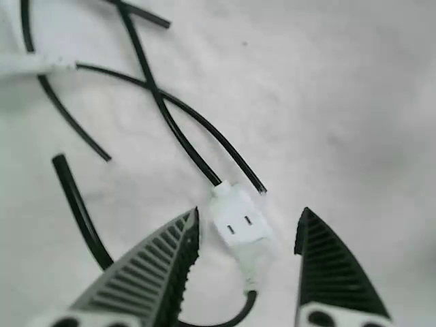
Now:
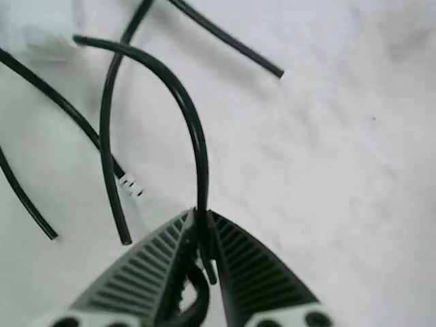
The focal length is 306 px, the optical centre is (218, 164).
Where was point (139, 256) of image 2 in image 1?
on the gripper
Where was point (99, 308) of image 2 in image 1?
on the gripper
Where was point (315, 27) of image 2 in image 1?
out of view
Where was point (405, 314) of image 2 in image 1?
hidden
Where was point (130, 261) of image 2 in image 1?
on the gripper
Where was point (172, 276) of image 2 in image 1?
on the gripper
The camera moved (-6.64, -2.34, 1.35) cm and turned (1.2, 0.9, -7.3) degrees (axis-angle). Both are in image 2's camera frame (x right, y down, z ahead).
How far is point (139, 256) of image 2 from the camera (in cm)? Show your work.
Match in image 1: it moves with the camera, so can't triangulate
Estimated depth ≈ 10.0 cm
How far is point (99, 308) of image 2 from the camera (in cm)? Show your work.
Match in image 1: it moves with the camera, so can't triangulate
Estimated depth ≈ 8.1 cm
